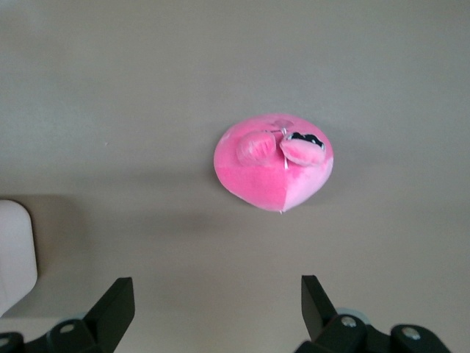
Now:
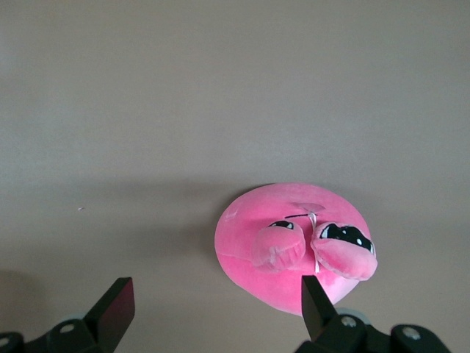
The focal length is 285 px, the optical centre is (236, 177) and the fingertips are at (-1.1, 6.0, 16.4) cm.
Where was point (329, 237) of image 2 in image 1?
[292, 139]
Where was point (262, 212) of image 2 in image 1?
[247, 131]
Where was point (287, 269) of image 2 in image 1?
[264, 166]
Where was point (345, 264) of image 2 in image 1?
[301, 153]
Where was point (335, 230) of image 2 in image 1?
[297, 135]
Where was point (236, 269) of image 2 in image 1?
[229, 176]
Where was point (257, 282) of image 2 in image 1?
[244, 180]
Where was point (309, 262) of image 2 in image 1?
[280, 161]
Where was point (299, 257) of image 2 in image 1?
[269, 150]
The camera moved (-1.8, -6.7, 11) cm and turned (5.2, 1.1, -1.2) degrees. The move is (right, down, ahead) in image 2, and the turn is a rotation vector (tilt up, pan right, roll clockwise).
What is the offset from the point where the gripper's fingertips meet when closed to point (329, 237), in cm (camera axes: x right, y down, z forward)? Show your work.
Match in image 1: (292, 139)
Lens distortion: small
With the camera's turn undone = (292, 139) rotated by (-5.2, -1.1, 1.2) degrees = (286, 166)
Parallax in y = 166 - 237 = -71 px
Pixels from centre = 166 - 177 = -11 px
Depth = (focal length * move down - pixels from centre * move ahead) / parallax = (285 * (-6.7) - (-11) * 11) / (-71) = (-1909.5 - (-121)) / (-71) = -1788.5 / (-71) = 25.2 cm
Right of the camera = (x - centre x) * depth / focal length = (329 - 236) * 25.2 / 285 = 8.2 cm
Down from the camera = (y - centre y) * depth / focal length = (237 - 177) * 25.2 / 285 = 5.3 cm
Offset = (right, down, depth) - fingertips = (8.2, 5.3, 25.2) - (-1.1, 6.0, 16.4) = (9.3, -0.7, 8.8) cm
Would the fingertips close on that exact spot? no
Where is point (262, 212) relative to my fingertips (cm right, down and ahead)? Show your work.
Match in image 1: (247, 131)
Lens distortion: small
With the camera's turn undone = (247, 131) rotated by (-5.2, -1.1, 1.2) degrees = (242, 157)
Parallax in y = 157 - 212 = -55 px
Pixels from centre = 157 - 177 = -20 px
Depth = (focal length * move down - pixels from centre * move ahead) / parallax = (285 * (-6.7) - (-20) * 11) / (-55) = (-1909.5 - (-220)) / (-55) = -1689.5 / (-55) = 30.7 cm
Right of the camera = (x - centre x) * depth / focal length = (262 - 236) * 30.7 / 285 = 2.8 cm
Down from the camera = (y - centre y) * depth / focal length = (212 - 177) * 30.7 / 285 = 3.8 cm
Offset = (right, down, depth) - fingertips = (2.8, 3.8, 30.7) - (-1.1, 6.0, 16.4) = (3.9, -2.2, 14.3) cm
Would the fingertips close on that exact spot? no
